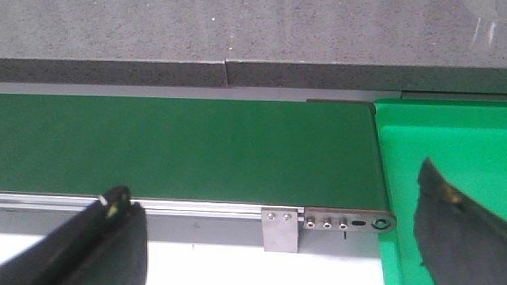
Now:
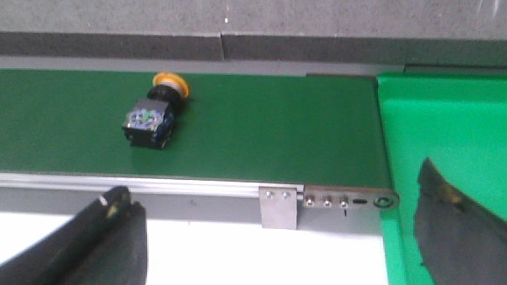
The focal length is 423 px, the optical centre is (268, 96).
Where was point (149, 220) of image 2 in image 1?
[152, 242]
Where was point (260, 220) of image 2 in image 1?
[262, 243]
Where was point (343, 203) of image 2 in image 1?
[342, 225]
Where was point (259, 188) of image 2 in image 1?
[261, 209]
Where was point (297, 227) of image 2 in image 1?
[298, 250]
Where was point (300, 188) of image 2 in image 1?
[301, 210]
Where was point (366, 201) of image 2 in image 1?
[364, 223]
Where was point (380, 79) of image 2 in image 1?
[378, 105]
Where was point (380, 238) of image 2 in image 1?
[379, 260]
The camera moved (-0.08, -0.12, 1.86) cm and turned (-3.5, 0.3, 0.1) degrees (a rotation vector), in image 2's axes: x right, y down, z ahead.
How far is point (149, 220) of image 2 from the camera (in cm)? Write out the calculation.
Same point in image 1: (152, 242)
Lens distortion: small
With the camera's turn undone = (152, 242) rotated by (3.5, -0.3, -0.1) degrees = (152, 214)
Disparity in y = 214 - 220 = -6 px, too small to triangulate
Depth by eye ~ 42.9 cm
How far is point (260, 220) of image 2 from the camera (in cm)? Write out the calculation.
Same point in image 1: (262, 243)
Lens distortion: small
With the camera's turn undone = (262, 243) rotated by (3.5, -0.3, -0.1) degrees = (260, 215)
Disparity in y = 215 - 220 = -5 px, too small to triangulate
Depth by eye ~ 42.3 cm
